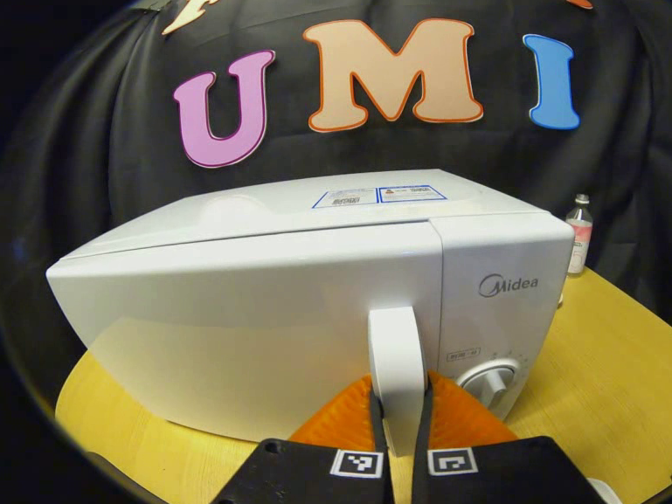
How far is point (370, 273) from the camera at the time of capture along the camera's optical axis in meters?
0.12

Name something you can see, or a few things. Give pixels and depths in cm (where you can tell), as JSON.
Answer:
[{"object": "pink label", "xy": [579, 236]}, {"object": "round knob", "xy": [488, 379], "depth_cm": 13.3}, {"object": "upright white door handle", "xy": [394, 346], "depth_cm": 10.7}, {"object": "white microwave", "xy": [263, 312], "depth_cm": 12.9}, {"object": "yellow wooden table", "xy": [630, 372]}]

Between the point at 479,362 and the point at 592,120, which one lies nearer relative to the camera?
the point at 479,362

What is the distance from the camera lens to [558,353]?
0.26 m

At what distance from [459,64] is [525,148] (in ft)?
0.81

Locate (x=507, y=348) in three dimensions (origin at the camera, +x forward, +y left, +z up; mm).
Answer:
(128, -94, -64)

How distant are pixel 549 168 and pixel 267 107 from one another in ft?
2.07

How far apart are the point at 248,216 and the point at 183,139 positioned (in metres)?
0.61

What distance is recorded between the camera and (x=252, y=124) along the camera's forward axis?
0.54 metres

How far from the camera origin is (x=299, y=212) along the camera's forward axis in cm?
16.6

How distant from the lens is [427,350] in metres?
0.13

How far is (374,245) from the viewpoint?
113mm

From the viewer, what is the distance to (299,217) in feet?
0.51

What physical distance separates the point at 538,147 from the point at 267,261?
59.9 centimetres

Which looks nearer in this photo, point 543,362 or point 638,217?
point 543,362

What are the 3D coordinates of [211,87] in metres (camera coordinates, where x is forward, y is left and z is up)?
(0.521, 0.336, 0.441)

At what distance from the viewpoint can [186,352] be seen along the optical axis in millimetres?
153

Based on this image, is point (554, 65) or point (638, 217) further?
point (638, 217)
